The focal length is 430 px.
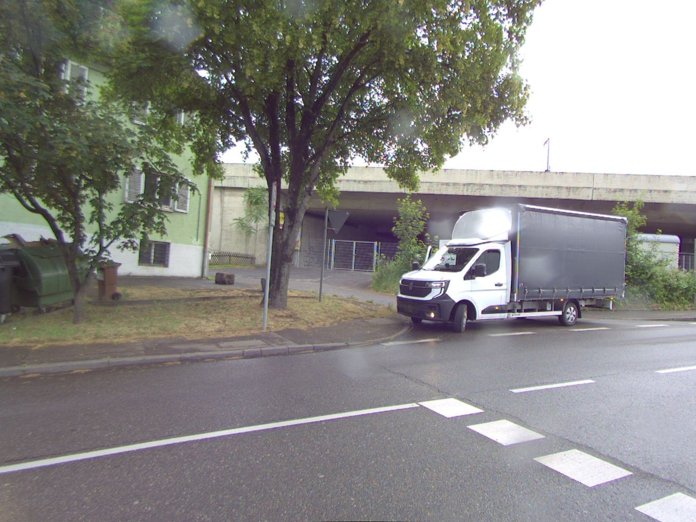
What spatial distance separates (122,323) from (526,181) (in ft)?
87.6

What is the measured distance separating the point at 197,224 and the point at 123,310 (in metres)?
8.78

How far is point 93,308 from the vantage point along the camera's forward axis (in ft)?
32.7

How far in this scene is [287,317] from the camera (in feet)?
34.6

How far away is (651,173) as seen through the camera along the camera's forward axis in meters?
27.4

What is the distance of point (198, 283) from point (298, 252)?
21.2 m

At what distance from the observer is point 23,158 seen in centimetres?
838

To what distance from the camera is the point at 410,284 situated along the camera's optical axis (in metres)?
10.8

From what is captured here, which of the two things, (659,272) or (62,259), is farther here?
(659,272)

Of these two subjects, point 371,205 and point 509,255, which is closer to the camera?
point 509,255

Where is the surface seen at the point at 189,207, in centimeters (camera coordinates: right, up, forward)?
(-653, 212, 1795)

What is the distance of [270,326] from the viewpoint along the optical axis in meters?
9.64

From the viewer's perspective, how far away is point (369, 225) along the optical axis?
47.2 meters

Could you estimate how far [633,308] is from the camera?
16283 mm

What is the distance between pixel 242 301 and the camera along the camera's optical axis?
11.4 metres

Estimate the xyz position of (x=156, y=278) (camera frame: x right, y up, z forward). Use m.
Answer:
(-6.76, -0.60, 15.44)

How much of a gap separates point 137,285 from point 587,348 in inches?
481

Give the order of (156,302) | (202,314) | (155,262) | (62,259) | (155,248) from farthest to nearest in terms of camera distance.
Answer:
(155,248) → (155,262) → (156,302) → (202,314) → (62,259)

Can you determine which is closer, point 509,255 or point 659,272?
point 509,255

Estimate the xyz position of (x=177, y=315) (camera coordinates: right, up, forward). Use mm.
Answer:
(-3841, -1179, 9850)

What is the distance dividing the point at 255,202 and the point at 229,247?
3.92m

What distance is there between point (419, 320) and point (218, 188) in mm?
25379

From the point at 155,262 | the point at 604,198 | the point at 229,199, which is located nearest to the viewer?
the point at 155,262
